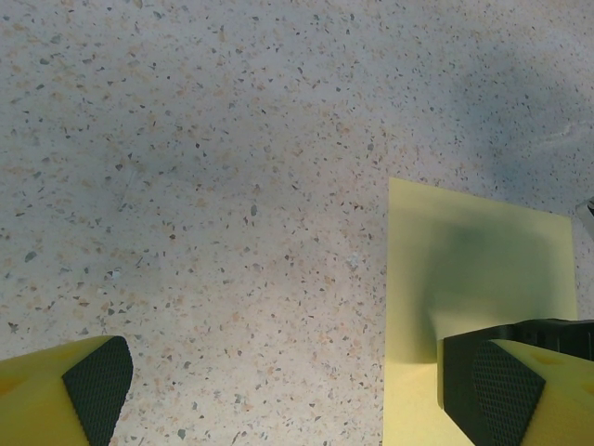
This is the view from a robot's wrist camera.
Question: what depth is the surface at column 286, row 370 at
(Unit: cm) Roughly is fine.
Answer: ~18cm.

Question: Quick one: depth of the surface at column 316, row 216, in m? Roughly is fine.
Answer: ~0.20m.

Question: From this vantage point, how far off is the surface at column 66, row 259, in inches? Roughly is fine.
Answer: ~6in.

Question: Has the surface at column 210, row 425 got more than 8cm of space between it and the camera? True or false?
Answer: True.

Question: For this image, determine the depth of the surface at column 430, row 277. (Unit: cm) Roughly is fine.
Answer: ~23cm.

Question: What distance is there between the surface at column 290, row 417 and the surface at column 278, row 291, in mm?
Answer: ~62mm.

